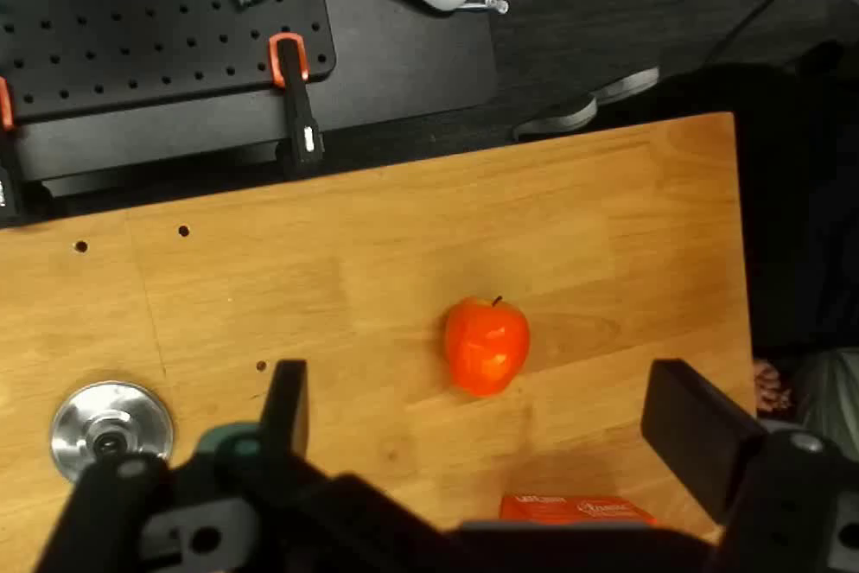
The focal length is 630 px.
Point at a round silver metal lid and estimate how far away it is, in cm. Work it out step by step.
Pixel: (111, 420)
Opposite edges: (50, 440), (166, 412)
Apparent span = sqrt((166 - 50)^2 + (440 - 412)^2) = 119 px
Actual span ≈ 9.1 cm
Depth = focal length * actual span / apparent span = 630 * 9.1 / 119 = 48.2 cm
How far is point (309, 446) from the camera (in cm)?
57.0
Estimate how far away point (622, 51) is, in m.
1.444
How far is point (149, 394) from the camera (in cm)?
51.6
